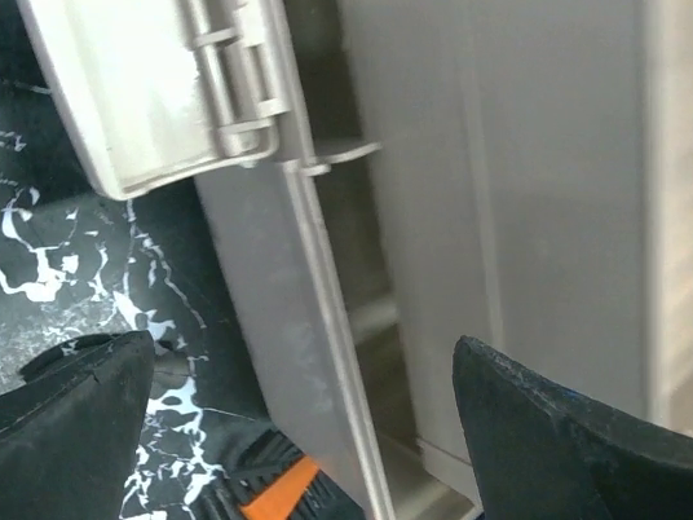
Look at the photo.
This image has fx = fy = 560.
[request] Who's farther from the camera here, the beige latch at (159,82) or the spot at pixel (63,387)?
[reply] the beige latch at (159,82)
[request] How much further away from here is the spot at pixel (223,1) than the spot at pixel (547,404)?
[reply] ~44 mm
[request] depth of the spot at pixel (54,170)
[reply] ~217 mm
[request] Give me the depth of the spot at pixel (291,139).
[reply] ~153 mm
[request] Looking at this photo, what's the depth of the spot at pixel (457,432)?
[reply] ~207 mm
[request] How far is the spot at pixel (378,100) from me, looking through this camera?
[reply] ~182 mm
